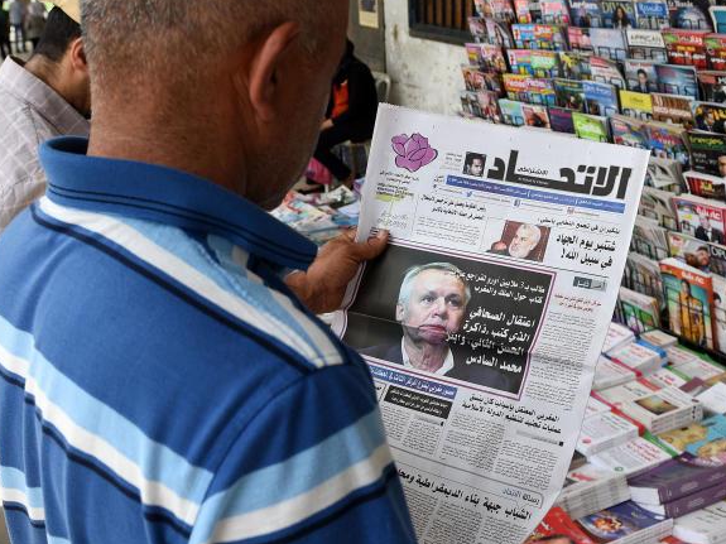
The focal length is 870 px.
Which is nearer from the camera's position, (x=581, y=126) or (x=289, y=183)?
(x=289, y=183)

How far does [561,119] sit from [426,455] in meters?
2.18

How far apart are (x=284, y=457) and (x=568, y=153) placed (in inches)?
28.4

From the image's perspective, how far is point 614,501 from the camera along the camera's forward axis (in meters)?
1.78

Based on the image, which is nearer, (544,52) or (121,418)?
(121,418)

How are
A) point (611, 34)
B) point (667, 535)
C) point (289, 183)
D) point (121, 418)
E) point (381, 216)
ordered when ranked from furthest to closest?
point (611, 34), point (667, 535), point (381, 216), point (289, 183), point (121, 418)

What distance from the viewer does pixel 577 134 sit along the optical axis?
2.97 metres

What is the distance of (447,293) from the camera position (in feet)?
3.81

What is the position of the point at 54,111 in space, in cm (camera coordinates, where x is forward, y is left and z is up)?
(174, 61, 32)

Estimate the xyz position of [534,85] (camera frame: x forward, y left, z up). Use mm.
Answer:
(3184, -635, 691)

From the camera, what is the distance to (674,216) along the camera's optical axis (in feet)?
8.12

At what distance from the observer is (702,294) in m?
2.36

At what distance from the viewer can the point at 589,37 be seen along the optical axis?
113 inches

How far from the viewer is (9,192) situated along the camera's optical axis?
5.41ft

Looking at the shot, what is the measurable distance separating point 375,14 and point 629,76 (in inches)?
129

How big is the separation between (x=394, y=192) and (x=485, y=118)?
244 centimetres

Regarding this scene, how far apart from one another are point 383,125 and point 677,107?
5.07ft

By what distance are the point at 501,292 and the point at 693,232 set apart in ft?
4.92

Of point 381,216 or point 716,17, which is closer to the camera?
point 381,216

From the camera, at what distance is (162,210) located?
647 mm

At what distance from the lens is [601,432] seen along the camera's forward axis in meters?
1.96

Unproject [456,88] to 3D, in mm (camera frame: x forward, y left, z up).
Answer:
(4804, -520, 1018)

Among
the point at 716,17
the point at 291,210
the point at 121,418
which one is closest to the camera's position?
the point at 121,418
